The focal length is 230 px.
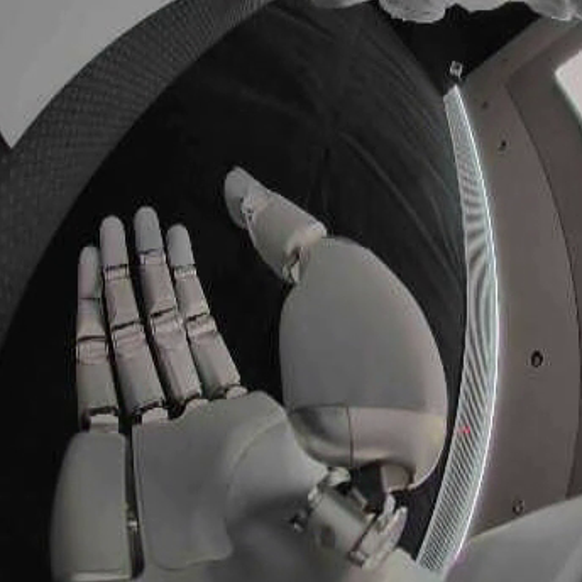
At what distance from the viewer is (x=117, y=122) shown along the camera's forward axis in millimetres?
174

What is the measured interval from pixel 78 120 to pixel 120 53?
0.062 metres

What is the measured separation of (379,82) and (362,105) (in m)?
0.359

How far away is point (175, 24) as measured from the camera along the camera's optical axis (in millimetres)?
159

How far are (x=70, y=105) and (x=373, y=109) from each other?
1.303 meters

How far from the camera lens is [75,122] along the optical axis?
0.365ft

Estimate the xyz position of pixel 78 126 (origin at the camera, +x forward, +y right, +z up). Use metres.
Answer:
(0.117, -0.177, 0.112)

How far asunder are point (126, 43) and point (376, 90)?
139.6cm

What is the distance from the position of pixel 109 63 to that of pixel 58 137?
6.8 centimetres

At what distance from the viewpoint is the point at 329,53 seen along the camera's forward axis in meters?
0.940

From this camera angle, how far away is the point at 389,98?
1.160 metres

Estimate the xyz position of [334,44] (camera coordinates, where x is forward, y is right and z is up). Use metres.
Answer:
(0.976, 0.293, 1.068)

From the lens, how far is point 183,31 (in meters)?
0.183

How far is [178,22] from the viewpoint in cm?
16.3

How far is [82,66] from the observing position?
8.6 cm

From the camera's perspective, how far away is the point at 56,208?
0.460ft

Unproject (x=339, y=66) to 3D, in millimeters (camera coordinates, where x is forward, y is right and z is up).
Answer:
(959, 293, 910)
